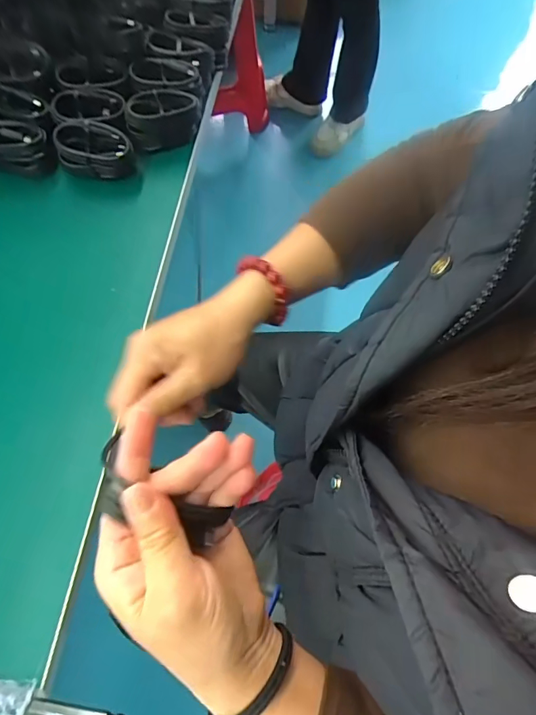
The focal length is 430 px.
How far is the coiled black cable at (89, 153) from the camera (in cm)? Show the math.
Endpoints: (56, 150), (134, 150)
Actual span ≈ 7.8 cm
Span in pixels = 134 − 56 = 78 px
Distance = focal length × actual span ÷ span in pixels = 430 × 7.8 ÷ 78 = 43.0 cm
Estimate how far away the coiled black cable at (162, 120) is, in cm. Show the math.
Endpoints: (125, 117), (200, 117)
Actual span ≈ 7.8 cm
Span in pixels = 200 − 125 = 75 px
Distance = focal length × actual span ÷ span in pixels = 430 × 7.8 ÷ 75 = 44.7 cm
